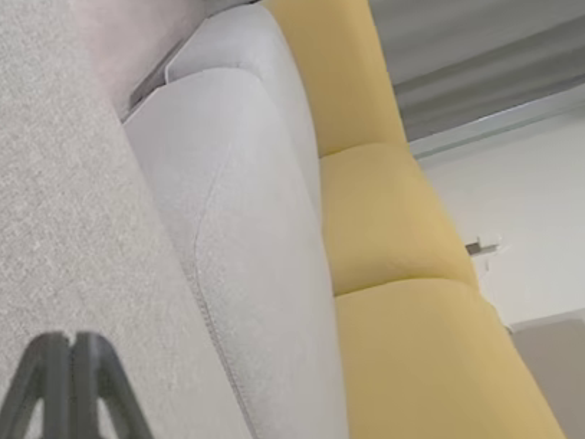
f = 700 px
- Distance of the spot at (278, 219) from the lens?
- 1.04 m
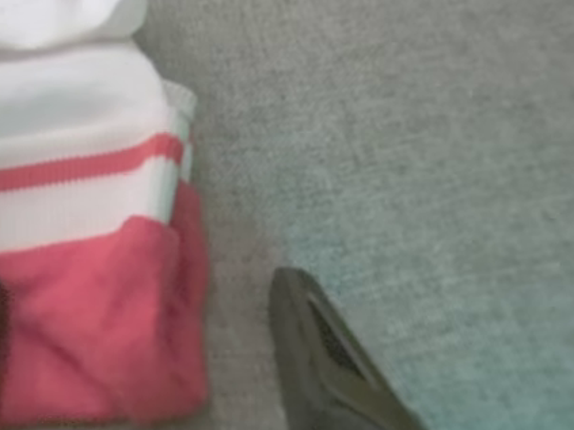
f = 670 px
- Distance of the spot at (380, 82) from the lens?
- 0.13 m
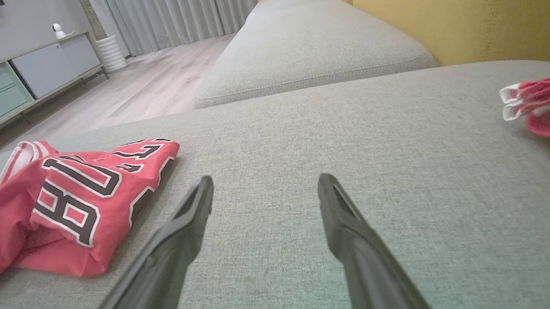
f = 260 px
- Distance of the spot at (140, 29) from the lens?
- 3.47 m
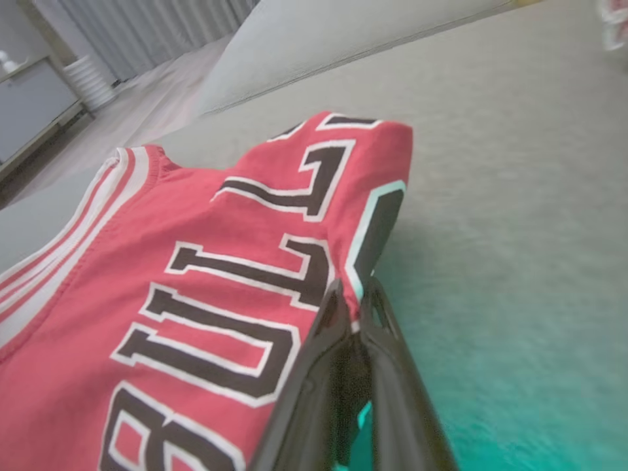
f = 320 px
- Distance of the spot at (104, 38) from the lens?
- 3.37 m
